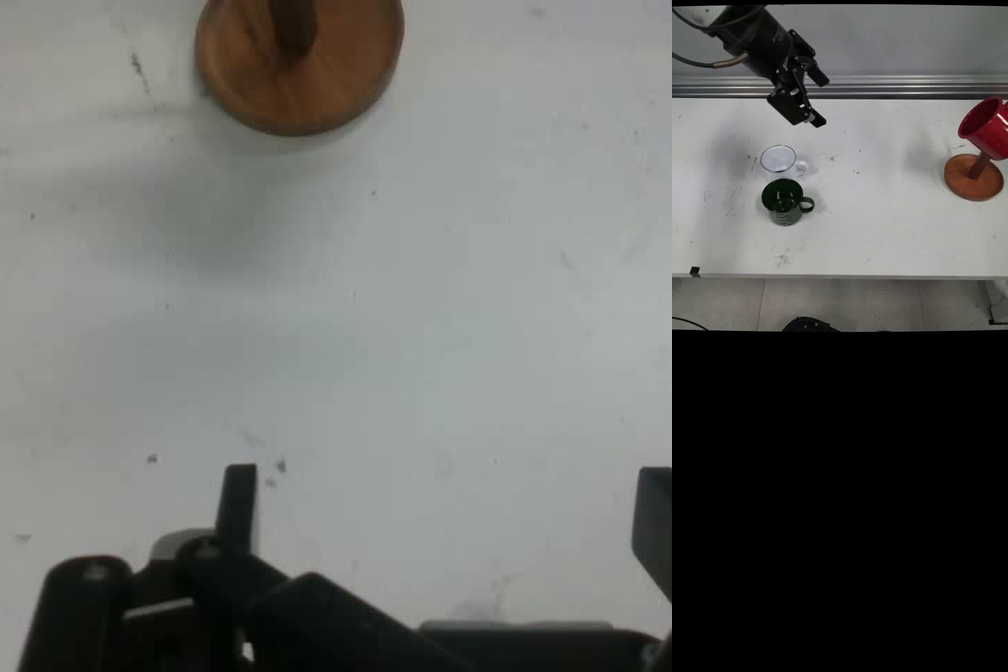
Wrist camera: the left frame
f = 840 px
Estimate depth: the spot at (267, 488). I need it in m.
Around 0.508 m

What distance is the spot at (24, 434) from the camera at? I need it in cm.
Around 53.8 cm

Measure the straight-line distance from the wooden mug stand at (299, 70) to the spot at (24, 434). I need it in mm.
Around 310 mm

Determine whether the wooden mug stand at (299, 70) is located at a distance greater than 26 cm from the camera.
Yes

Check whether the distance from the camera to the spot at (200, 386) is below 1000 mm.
Yes

